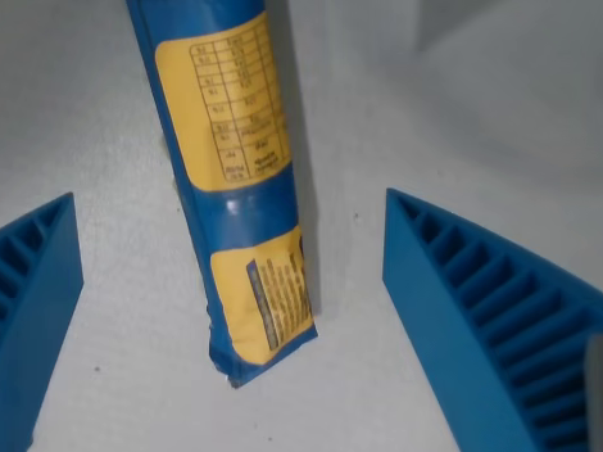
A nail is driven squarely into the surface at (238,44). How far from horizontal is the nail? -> 73°.
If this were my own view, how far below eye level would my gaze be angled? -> 61°.
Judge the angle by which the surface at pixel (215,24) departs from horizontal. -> 4°.
